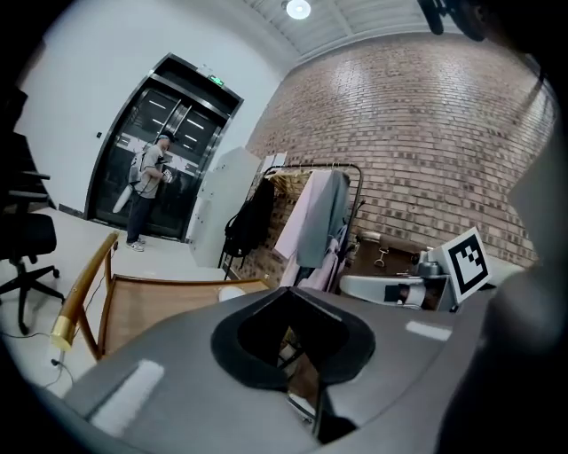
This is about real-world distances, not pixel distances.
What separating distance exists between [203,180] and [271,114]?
199.6cm

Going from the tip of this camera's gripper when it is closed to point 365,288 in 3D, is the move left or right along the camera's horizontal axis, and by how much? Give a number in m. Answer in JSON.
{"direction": "right", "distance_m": 0.086}

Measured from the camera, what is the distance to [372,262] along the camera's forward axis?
41.1 centimetres

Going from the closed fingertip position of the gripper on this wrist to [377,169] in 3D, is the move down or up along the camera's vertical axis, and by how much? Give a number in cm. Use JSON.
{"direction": "up", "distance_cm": 48.2}

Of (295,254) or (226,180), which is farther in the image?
(226,180)

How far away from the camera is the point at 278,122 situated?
2061mm

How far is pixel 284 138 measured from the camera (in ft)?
5.917

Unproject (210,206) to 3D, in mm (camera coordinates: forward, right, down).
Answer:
(1827, -1095, -260)

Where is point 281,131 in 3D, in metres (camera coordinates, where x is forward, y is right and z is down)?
(1.904, -0.051, -1.478)

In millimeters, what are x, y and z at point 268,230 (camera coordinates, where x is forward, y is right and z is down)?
(1538, -191, 84)

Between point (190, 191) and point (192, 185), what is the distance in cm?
12.8

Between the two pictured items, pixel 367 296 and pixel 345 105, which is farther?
pixel 345 105

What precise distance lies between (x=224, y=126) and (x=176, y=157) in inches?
45.39

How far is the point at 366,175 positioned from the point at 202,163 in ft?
9.241

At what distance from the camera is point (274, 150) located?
188.0 centimetres

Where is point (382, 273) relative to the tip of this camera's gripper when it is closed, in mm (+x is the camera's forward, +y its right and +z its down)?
(268, 317, 114)

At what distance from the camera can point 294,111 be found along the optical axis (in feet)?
6.074

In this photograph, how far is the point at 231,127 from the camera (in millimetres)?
2372

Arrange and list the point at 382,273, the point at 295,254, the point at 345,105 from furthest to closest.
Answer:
1. the point at 345,105
2. the point at 295,254
3. the point at 382,273

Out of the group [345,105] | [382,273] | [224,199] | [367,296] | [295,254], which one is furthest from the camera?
[224,199]

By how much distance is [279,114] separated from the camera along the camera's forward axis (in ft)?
7.026

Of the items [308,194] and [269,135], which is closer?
[308,194]

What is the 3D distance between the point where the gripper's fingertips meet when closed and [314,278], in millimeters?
616

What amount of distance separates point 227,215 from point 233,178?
0.538 m

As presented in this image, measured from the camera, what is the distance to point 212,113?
2072mm

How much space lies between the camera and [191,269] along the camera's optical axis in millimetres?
1605

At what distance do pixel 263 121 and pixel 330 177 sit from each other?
9.347 feet
